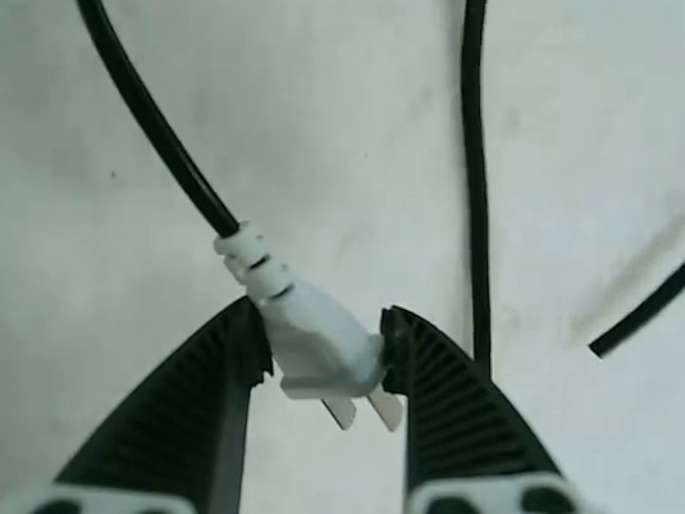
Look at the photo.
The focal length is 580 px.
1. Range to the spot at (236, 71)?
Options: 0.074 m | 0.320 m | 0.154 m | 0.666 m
0.154 m
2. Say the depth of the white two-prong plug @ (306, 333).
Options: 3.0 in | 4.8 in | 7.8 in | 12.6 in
4.8 in
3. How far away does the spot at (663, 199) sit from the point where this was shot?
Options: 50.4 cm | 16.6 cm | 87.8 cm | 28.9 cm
16.6 cm
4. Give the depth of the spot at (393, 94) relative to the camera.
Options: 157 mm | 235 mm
157 mm
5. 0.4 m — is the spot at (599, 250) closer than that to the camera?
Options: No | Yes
Yes
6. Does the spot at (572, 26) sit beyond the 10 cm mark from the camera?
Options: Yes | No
Yes
